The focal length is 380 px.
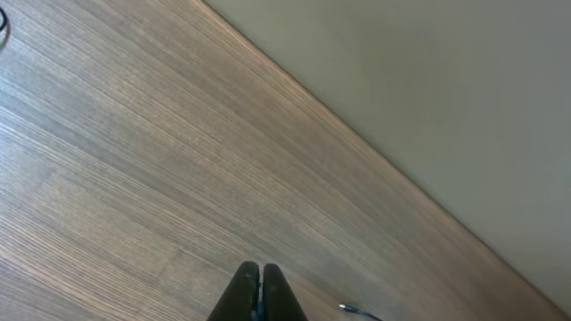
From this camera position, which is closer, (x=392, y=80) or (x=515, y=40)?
(x=515, y=40)

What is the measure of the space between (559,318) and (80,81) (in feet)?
3.202

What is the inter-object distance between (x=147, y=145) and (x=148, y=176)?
3.6 cm

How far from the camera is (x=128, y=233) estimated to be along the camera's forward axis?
42.5cm

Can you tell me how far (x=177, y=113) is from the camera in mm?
468

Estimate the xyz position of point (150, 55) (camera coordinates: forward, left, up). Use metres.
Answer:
(0.459, 0.168, 0.130)

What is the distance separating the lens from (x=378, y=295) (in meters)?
0.589

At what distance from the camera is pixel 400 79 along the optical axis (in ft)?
1.515

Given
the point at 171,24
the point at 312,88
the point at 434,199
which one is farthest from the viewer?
the point at 434,199

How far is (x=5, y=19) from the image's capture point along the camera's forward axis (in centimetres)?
38.5

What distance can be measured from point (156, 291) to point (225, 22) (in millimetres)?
356

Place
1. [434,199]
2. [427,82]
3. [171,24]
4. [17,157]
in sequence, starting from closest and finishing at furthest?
[17,157]
[427,82]
[171,24]
[434,199]

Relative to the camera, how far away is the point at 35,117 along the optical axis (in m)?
0.391

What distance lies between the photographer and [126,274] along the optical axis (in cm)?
41.8

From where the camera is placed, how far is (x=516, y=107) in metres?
0.417

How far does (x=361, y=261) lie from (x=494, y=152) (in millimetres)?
237

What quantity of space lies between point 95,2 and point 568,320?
1.039m

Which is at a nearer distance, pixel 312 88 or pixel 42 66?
pixel 42 66

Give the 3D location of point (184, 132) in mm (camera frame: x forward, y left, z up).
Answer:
(470, 127, 35)

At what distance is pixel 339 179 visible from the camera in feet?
1.899

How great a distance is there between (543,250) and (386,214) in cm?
27.8

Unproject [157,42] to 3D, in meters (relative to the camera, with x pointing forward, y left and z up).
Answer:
(0.465, 0.161, 0.149)
